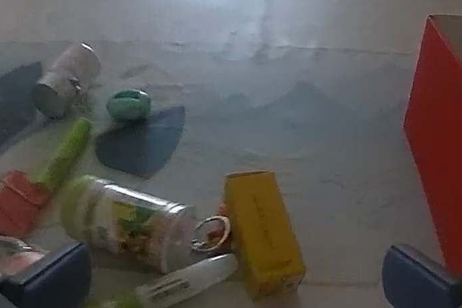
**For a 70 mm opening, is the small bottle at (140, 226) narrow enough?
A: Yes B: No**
A

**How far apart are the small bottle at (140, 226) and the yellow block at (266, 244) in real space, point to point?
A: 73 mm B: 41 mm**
A

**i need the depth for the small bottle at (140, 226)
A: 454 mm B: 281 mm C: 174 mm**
B

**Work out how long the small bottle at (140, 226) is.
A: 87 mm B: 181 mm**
A

